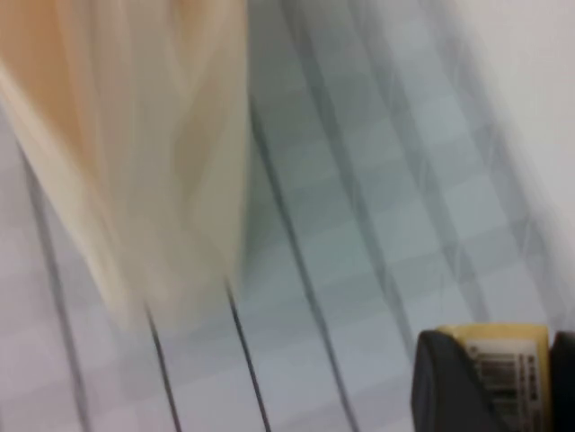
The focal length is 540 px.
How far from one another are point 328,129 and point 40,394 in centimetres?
21.0

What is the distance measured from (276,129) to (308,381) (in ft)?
0.47

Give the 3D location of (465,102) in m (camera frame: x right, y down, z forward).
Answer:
(0.110, -0.077, 0.335)

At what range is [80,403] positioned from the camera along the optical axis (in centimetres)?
27.1

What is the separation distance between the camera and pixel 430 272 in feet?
1.01

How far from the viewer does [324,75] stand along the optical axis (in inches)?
13.14

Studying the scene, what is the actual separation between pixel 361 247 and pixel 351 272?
0.052 feet

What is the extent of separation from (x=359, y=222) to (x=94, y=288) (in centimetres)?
14.8

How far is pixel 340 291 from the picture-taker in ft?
0.98

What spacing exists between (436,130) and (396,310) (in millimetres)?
112

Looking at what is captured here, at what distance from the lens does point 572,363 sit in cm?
10.6

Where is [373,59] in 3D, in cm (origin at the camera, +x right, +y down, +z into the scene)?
(5.4, -10.4, 34.0)

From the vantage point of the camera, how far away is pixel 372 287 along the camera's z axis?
30.2 cm

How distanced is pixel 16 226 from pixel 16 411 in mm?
94

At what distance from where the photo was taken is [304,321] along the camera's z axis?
0.29 m

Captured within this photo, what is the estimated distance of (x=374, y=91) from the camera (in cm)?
33.5

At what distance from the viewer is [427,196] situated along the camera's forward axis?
0.32 m

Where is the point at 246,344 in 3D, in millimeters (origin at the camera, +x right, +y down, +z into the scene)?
(-21, 61, 287)
